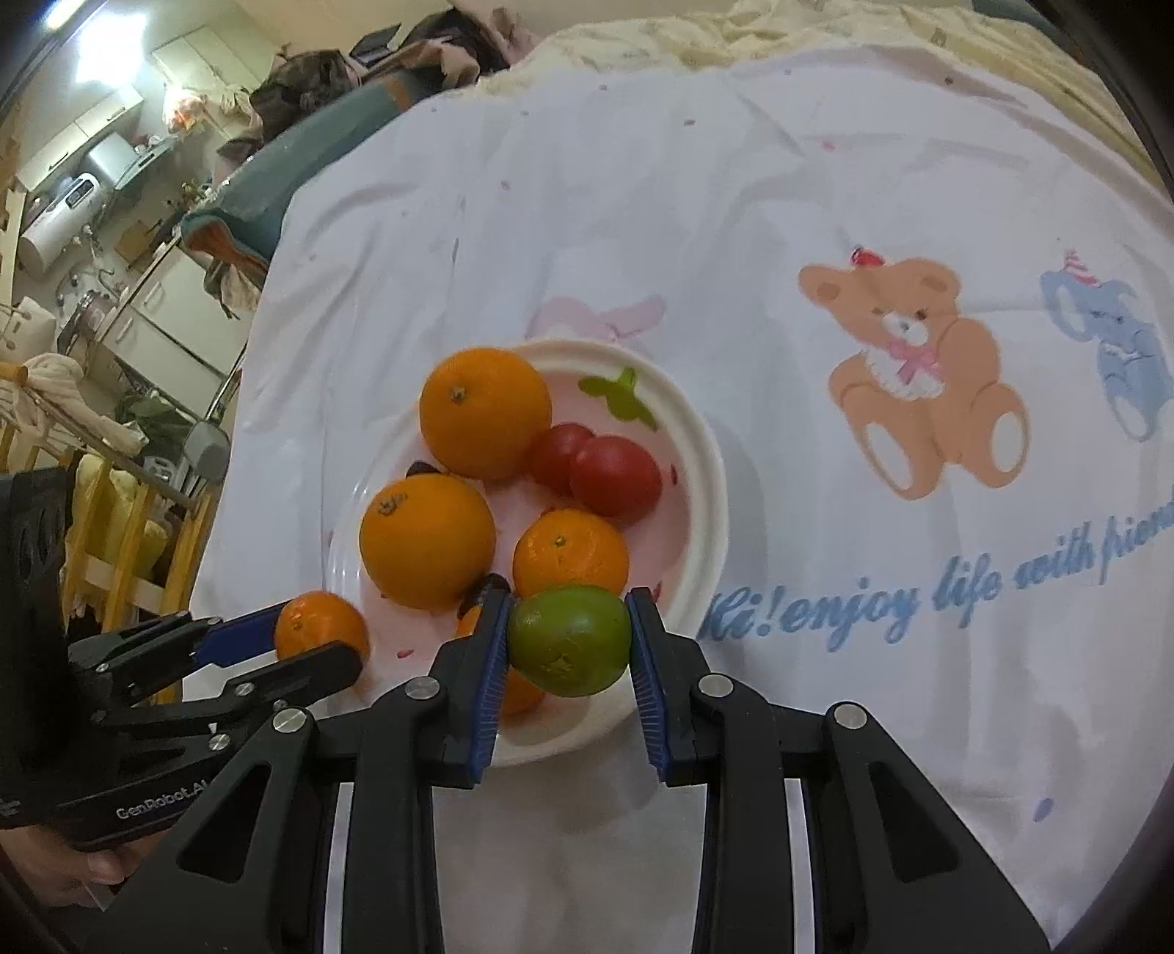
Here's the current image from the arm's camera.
Query: the smooth red tomato at [617, 481] broader than 9 centimeters
True or false?
Result: False.
Query: Compare the green fruit at [569, 637] with the white cloth at [711, 190]: which one is closer to the camera?
Result: The green fruit.
Query: How far is the smooth red tomato at [617, 481] to the green fruit at [569, 637]?
Result: Around 7.6 centimeters.
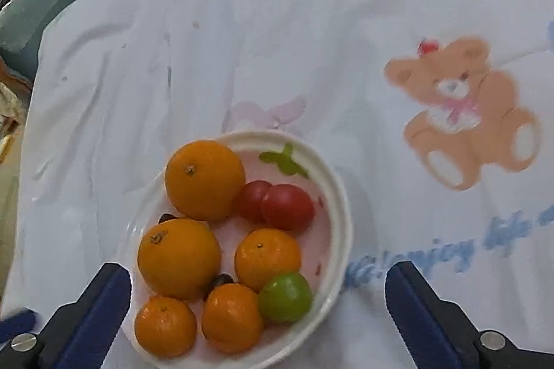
Query: Compare the white cloth at [270, 13] with the green fruit at [287, 297]: which one is closer to the camera?
Result: The green fruit.
Query: How far is the smooth red tomato at [287, 209] to the fruit-filled plate at [283, 241]?
Result: Around 2.2 centimeters.
